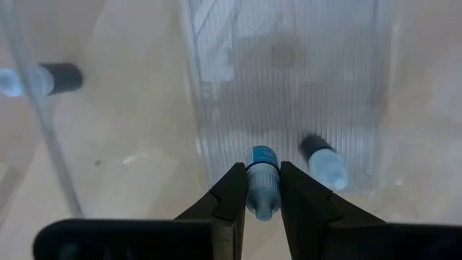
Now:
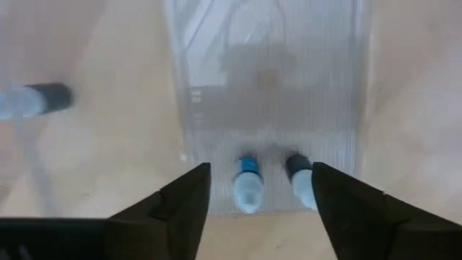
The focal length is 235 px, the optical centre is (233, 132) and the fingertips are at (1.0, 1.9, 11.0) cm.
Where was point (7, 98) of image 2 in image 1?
[21, 76]
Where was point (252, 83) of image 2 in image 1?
[263, 73]
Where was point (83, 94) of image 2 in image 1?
[92, 76]
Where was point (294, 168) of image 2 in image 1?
[311, 149]
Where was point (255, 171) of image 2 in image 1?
[269, 162]
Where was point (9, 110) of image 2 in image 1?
[21, 88]
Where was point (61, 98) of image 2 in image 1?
[72, 78]
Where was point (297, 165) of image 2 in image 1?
[314, 145]
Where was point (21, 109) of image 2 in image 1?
[33, 88]
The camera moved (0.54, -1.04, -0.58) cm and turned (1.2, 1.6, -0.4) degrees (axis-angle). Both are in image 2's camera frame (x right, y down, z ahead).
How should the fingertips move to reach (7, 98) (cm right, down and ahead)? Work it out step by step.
Match in image 1: (21, 76)
Lens distortion: small
Without the rotation = (21, 76) rotated by (-1.2, -1.6, 0.4) degrees = (10, 78)
Disparity in y = 78 − 98 = -20 px
Pixels from centre = 78 − 132 = -54 px
Depth = (focal length × move down − pixels from centre × move ahead) ÷ disparity = (235 × (-1.04) − (-54) × (-0.58)) ÷ (-20) = (-244.4 − 31.32) ÷ (-20) = -275.72 ÷ (-20) = 13.8 cm
Right of the camera = (x − centre x) × depth ÷ focal length = (7 − 233) × 13.8 ÷ 235 = -13.3 cm
Down from the camera = (y − centre y) × depth ÷ focal length = (98 − 132) × 13.8 ÷ 235 = -2.0 cm
From the fingertips = (right, down, depth) − fingertips = (-13.3, -2.0, 13.8) − (1.0, 1.9, 11.0) = (-14.3, -3.9, 2.8) cm
Between the fingers? no
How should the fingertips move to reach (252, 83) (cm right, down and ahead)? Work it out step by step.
Match in image 1: (263, 73)
Lens distortion: small
Without the rotation = (263, 73) rotated by (-1.2, -1.6, 0.4) degrees = (257, 79)
Disparity in x = 257 − 252 = 5 px, too small to triangulate
Estimated depth ≈ 15.9 cm
Right of the camera = (x − centre x) × depth ÷ focal length = (252 − 233) × 15.9 ÷ 235 = 1.3 cm
Down from the camera = (y − centre y) × depth ÷ focal length = (83 − 132) × 15.9 ÷ 235 = -3.3 cm
From the fingertips = (right, down, depth) − fingertips = (1.3, -3.3, 15.9) − (1.0, 1.9, 11.0) = (0.3, -5.2, 4.9) cm
Between the fingers? no
